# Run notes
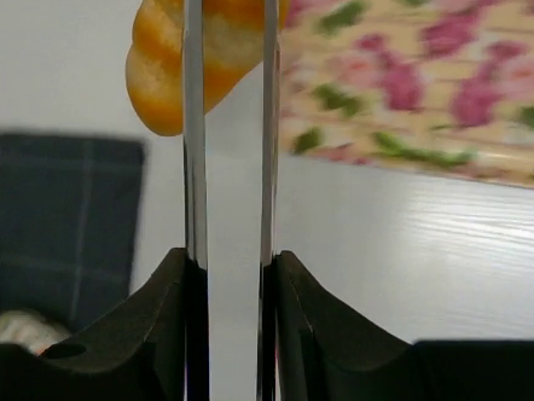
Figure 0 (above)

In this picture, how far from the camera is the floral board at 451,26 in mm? 329 mm
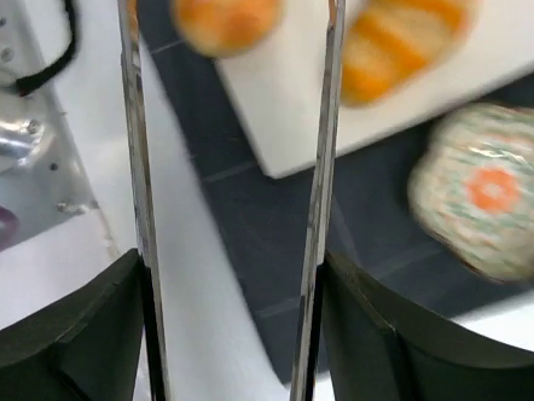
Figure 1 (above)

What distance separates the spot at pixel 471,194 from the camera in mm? 294 mm
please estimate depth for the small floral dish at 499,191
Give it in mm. 293 mm
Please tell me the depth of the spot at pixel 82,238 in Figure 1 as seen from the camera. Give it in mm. 339 mm
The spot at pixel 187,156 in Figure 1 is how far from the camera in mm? 328 mm
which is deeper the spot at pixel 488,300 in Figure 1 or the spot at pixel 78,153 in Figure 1 The spot at pixel 78,153 in Figure 1
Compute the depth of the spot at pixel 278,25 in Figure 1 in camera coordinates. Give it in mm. 312 mm
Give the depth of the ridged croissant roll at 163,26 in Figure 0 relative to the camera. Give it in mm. 174 mm
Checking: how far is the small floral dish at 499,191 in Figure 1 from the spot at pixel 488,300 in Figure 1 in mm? 67 mm
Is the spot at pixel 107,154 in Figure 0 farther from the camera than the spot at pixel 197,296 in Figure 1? Yes
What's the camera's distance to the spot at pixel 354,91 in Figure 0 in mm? 343 mm
